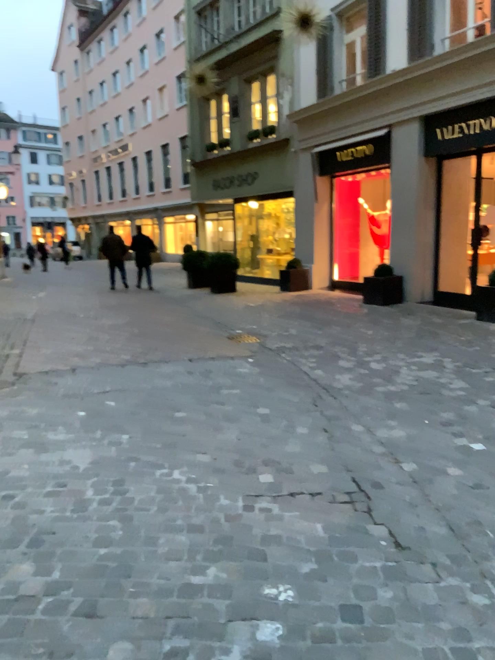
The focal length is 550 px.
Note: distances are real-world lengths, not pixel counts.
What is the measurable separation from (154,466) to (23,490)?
69 centimetres

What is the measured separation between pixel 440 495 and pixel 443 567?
2.03ft

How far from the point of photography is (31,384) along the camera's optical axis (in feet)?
16.1

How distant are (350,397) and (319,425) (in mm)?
721

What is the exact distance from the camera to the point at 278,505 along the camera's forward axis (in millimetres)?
2686

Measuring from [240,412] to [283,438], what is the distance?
593mm

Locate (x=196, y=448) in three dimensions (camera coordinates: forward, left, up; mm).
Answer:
(3396, 311, -776)

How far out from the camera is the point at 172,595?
6.63ft

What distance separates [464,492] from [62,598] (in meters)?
1.95

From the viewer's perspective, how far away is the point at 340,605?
1.97 m

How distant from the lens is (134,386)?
15.6 ft

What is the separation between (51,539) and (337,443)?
1.80 m

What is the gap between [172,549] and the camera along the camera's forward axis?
91.0 inches

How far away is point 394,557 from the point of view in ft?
7.43

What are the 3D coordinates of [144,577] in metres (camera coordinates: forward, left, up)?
(2.12, 0.39, -0.98)

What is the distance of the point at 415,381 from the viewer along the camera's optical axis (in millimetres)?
4816

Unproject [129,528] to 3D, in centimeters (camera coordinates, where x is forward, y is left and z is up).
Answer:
(247, 53, -92)

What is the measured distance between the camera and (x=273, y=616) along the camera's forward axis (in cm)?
191
